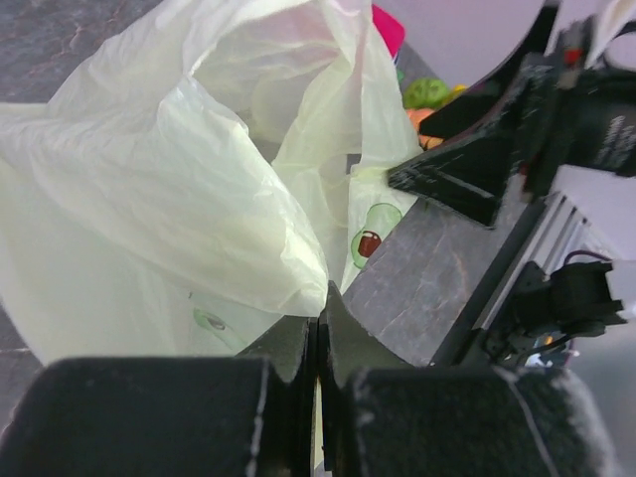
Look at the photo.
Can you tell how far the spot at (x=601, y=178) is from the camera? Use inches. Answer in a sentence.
The spot at (x=601, y=178) appears at a camera distance of 27.6 inches.
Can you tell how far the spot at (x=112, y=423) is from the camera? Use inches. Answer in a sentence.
The spot at (x=112, y=423) appears at a camera distance of 1.2 inches.
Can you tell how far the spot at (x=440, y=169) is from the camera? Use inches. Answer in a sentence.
The spot at (x=440, y=169) appears at a camera distance of 9.6 inches.
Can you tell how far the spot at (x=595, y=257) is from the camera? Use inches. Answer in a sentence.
The spot at (x=595, y=257) appears at a camera distance of 28.7 inches.
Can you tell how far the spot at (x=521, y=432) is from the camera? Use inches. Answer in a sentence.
The spot at (x=521, y=432) appears at a camera distance of 1.2 inches.
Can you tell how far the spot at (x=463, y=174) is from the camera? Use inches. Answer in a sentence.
The spot at (x=463, y=174) appears at a camera distance of 9.4 inches.
